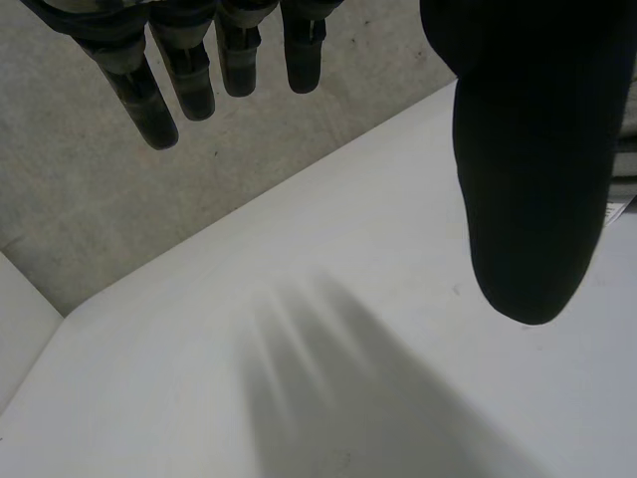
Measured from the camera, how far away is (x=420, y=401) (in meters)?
0.176

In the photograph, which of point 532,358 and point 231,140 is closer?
point 532,358

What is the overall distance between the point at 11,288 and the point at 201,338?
0.421 metres

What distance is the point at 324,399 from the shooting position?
0.203 m

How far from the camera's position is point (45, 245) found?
2.022ft

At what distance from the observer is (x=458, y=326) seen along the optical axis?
20.4 cm

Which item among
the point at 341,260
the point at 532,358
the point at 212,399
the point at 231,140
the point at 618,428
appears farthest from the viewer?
the point at 231,140

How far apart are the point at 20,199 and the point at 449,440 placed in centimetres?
68.3

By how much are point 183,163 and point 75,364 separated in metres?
0.353

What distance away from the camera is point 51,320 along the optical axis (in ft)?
1.962

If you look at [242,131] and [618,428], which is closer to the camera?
[618,428]

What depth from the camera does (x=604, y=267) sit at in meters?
0.193

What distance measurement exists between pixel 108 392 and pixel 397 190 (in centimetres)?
32.1

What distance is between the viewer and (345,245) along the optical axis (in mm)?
350

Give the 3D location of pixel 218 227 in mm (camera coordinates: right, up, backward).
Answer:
(-164, 24, -637)

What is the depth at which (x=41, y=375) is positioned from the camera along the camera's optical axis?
446 mm

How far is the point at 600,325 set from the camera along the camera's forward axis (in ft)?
0.553

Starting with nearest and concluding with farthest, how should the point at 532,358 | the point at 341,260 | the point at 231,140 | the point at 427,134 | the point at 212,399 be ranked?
the point at 532,358, the point at 212,399, the point at 341,260, the point at 427,134, the point at 231,140

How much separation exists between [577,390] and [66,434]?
34.3 cm

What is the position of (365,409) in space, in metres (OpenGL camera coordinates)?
(0.022, -0.080, -0.186)

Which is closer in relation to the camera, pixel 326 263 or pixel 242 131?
pixel 326 263

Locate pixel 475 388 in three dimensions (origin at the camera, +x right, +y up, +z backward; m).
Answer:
(0.068, -0.064, -0.169)

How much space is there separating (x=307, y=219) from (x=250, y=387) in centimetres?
24.7
